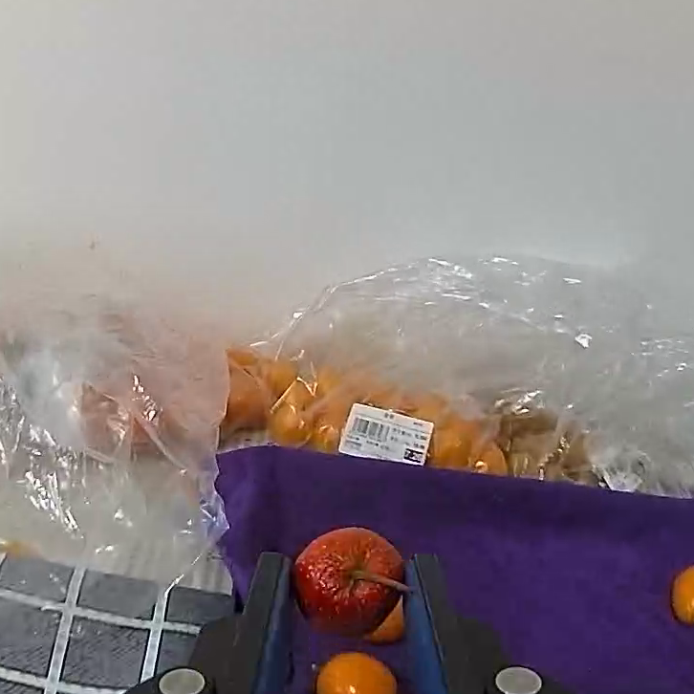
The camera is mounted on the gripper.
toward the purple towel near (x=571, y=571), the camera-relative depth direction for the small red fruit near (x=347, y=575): farther
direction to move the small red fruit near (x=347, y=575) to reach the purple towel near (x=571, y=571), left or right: right
